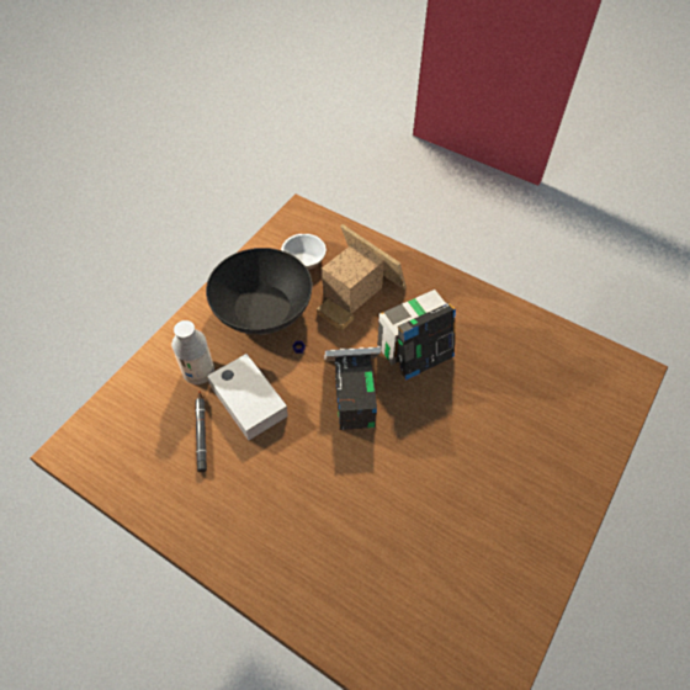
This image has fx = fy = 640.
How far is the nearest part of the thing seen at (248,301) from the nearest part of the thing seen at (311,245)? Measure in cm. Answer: 1.5
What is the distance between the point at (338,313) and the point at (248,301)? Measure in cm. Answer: 16.3
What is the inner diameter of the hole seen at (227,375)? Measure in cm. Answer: 2.0
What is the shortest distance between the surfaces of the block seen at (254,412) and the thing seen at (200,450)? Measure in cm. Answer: 1.9
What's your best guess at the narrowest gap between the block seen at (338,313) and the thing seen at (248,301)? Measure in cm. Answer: 2.5
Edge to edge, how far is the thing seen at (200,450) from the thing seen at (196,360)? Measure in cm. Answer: 1.7
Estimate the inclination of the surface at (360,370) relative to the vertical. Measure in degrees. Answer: 90
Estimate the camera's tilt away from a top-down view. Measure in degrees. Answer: 35
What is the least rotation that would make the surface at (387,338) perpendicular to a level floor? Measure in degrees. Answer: 0
